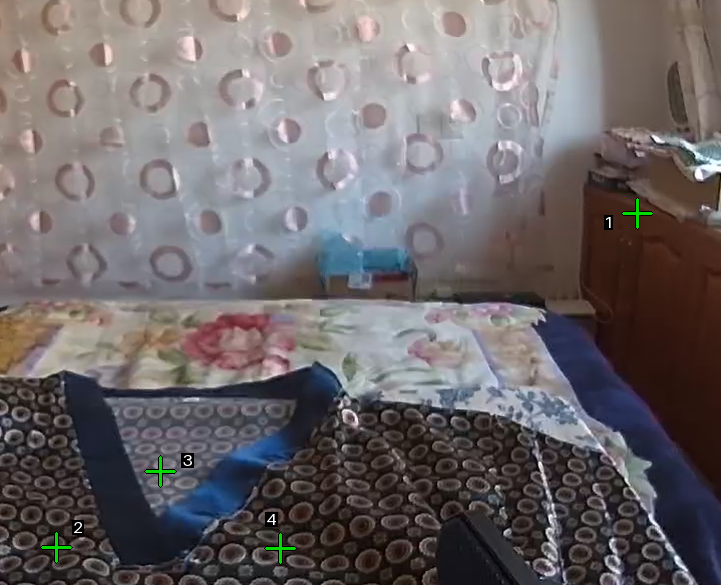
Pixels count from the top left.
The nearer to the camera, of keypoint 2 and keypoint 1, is keypoint 2.
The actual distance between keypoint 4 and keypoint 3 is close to 5 in.
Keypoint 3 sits 16 in from the camera.
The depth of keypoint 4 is 13 in.
